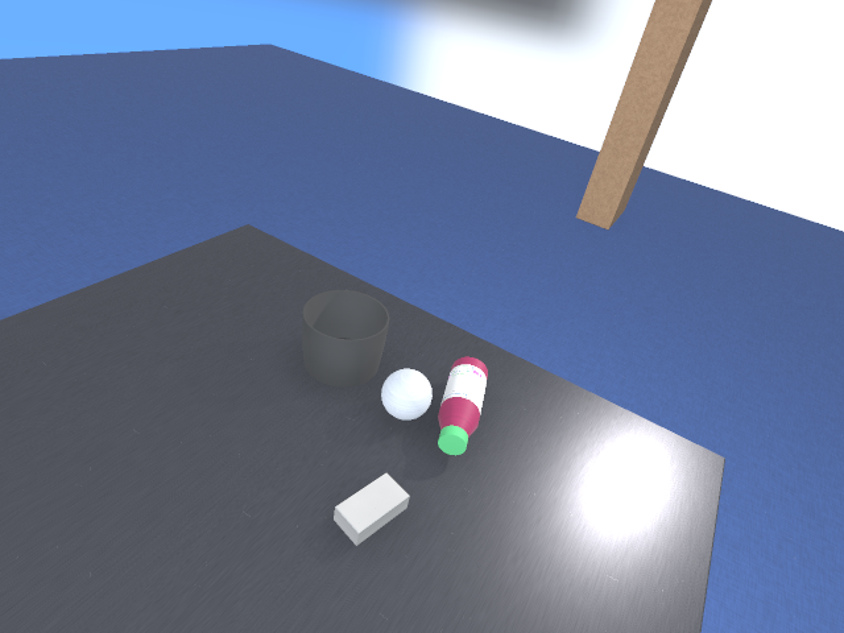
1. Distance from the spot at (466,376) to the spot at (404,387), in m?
0.08 metres
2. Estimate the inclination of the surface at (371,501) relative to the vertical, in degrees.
90 deg
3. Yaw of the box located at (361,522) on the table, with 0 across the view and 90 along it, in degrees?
45 deg
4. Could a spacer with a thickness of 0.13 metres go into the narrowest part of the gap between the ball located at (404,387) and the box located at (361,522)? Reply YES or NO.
NO
